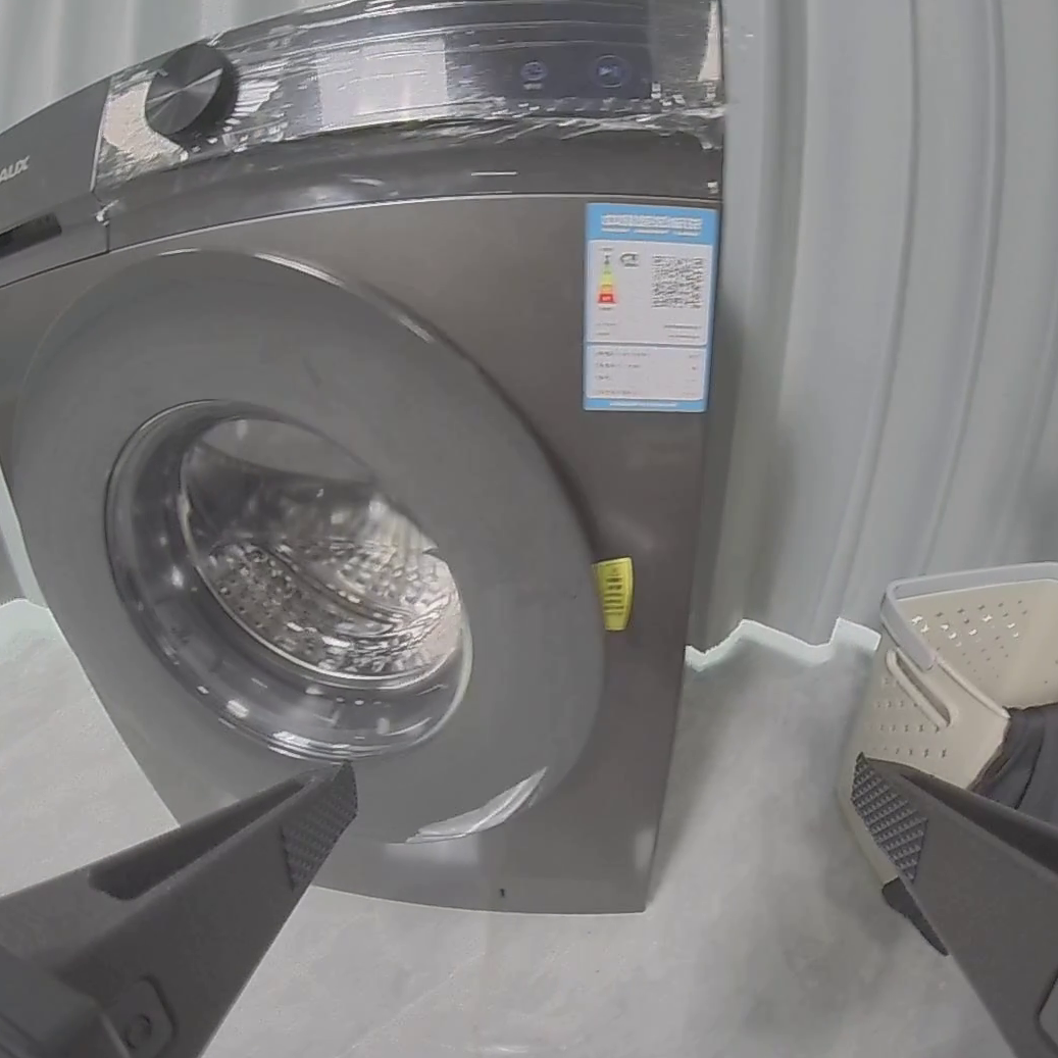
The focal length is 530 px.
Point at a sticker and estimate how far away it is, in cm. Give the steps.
Location: (651, 257)
Edge pixels: (648, 410), (652, 206)
Apparent size = sqrt((652 - 648)^2 + (410 - 206)^2) = 204 px
Real size ≈ 10.7 cm
Distance = focal length * real size / apparent size = 530 * 10.7 / 204 = 27.8 cm
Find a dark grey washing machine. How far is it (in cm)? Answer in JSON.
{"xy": [345, 301], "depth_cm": 22.4}
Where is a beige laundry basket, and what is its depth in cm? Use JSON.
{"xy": [971, 644], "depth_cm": 64.0}
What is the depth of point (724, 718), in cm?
83.9
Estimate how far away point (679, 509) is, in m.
0.312
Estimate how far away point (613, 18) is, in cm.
20.3
